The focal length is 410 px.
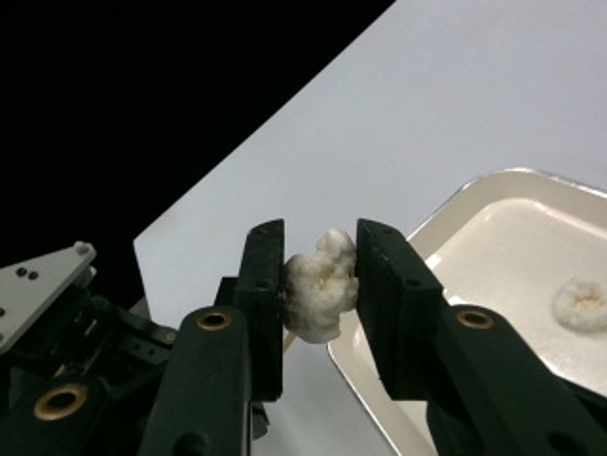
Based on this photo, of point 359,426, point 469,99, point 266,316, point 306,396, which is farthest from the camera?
point 469,99

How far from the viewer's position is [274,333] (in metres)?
0.075

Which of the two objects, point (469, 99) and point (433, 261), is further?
point (469, 99)

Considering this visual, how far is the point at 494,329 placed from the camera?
68 mm

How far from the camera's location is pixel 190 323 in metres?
0.068

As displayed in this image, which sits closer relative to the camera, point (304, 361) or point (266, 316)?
point (266, 316)

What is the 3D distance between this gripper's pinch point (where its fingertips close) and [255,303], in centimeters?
4.2

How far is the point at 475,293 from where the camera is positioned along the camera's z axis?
0.219m

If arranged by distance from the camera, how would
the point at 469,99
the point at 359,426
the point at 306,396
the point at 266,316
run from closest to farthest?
the point at 266,316 < the point at 359,426 < the point at 306,396 < the point at 469,99

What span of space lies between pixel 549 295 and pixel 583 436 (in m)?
0.171

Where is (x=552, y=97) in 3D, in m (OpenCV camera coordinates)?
(0.165, -0.086, 0.279)

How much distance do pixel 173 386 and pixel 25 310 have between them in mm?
158

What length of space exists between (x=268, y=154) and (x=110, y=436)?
43.1 cm

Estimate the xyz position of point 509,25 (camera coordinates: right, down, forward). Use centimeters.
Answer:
(17.6, -17.3, 35.9)

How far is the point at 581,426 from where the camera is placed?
4.9 centimetres

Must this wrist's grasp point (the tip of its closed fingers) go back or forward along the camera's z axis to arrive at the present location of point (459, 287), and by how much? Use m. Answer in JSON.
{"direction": "forward", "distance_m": 0.113}

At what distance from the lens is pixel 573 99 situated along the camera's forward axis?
267 mm

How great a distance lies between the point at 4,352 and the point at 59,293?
0.103 feet

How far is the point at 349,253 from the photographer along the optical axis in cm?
9.6

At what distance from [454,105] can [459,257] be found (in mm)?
151

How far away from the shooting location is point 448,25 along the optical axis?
42.2 centimetres

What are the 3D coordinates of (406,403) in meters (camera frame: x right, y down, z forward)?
(0.050, 0.085, 0.202)

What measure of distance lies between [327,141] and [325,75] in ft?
0.509

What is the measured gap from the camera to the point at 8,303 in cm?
17.4

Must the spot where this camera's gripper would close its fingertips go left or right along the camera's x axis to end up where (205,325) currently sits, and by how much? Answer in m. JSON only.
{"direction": "left", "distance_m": 0.020}

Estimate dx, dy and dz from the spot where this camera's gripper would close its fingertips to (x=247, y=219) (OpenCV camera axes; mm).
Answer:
(-59, -15, 293)

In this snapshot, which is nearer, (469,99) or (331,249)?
(331,249)
